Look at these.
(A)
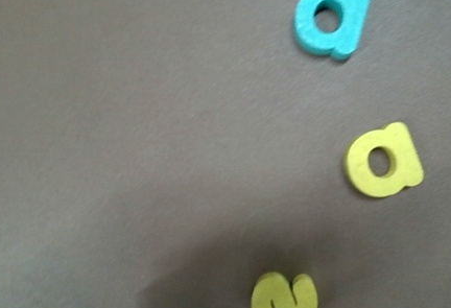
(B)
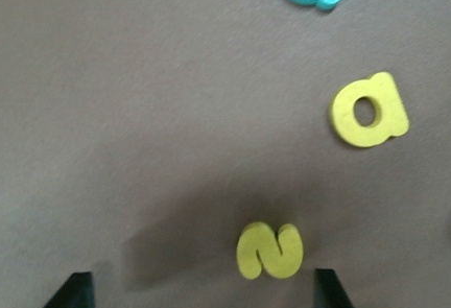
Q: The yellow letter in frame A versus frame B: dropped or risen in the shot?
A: Dropped.
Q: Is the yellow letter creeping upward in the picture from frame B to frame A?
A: No.
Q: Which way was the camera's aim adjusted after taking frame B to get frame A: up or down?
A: Up.
